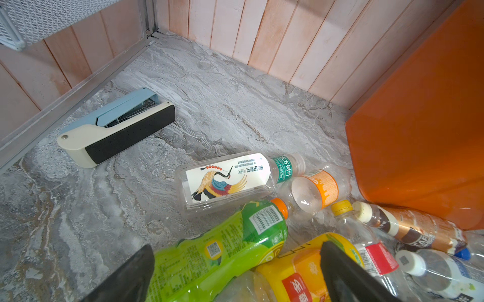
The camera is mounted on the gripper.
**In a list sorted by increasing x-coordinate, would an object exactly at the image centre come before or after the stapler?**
After.

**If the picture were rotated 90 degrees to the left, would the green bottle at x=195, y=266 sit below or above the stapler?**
Above.

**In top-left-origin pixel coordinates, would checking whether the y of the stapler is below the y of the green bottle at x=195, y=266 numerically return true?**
Yes.

